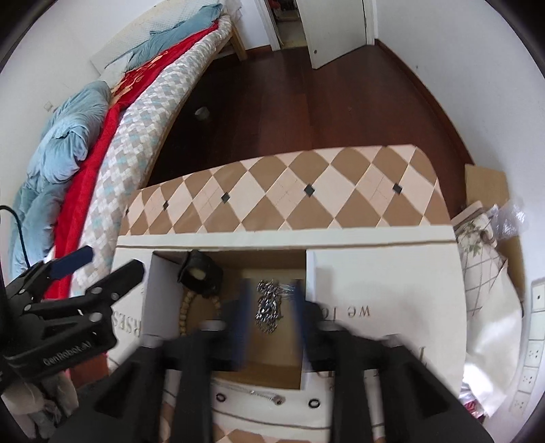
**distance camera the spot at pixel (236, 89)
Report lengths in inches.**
Maybe 47.9 in.

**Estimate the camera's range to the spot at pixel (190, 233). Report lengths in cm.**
Maybe 29.6 cm.

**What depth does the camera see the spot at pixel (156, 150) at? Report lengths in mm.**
Approximately 526 mm.

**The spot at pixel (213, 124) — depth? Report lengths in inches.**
Approximately 43.4 in.

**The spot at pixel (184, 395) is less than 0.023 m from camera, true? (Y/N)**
N

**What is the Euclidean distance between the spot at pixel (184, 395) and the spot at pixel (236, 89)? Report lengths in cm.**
Estimated: 158.4 cm.

